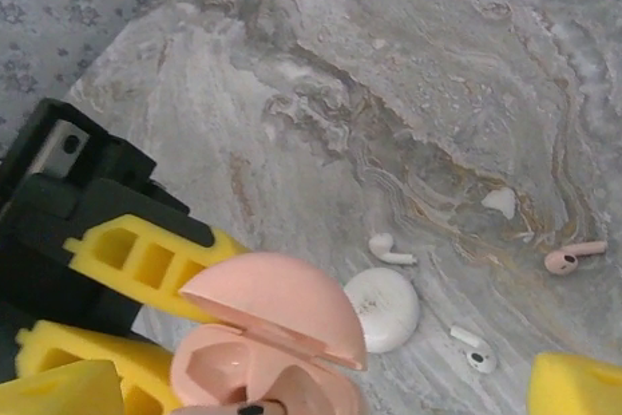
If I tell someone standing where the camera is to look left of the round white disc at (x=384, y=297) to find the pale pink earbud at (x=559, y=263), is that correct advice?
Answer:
no
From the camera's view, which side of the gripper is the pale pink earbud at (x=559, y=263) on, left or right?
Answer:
right
